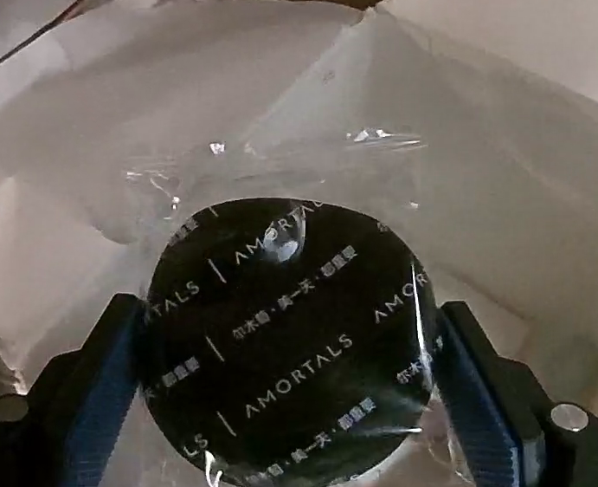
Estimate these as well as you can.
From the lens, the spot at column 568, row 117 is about 144 millimeters away.
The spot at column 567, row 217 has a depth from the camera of 177 millimeters.
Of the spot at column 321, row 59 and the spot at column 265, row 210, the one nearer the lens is the spot at column 265, row 210.
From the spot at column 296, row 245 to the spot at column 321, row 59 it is 62 millimeters.
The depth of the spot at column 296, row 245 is 113 millimeters.
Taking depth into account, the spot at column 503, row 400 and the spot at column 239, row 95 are 104 millimeters apart.
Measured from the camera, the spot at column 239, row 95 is 143 millimeters away.
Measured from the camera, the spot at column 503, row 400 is 81 millimeters away.
